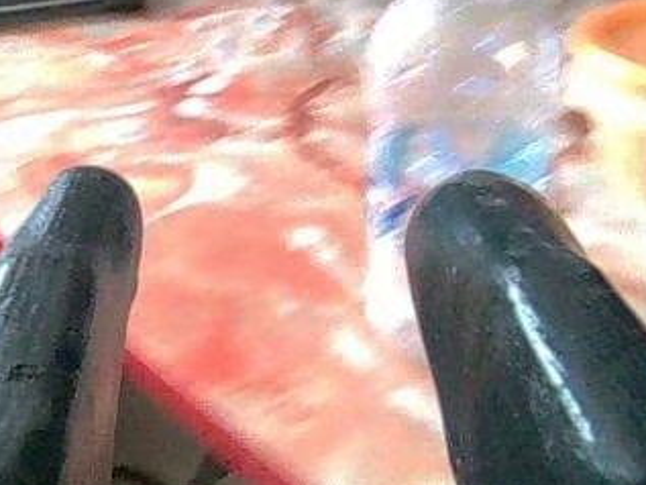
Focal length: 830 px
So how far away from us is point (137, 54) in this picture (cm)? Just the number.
56.2
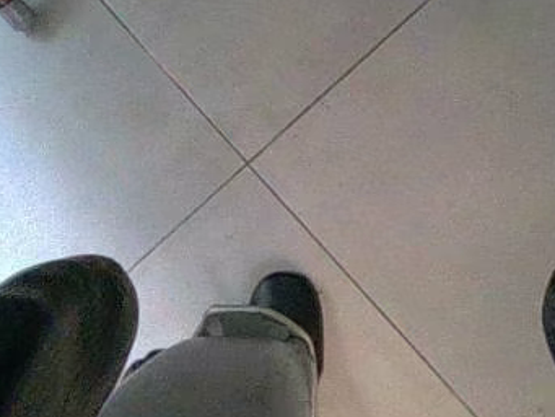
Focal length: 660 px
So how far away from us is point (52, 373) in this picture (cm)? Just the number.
7.7
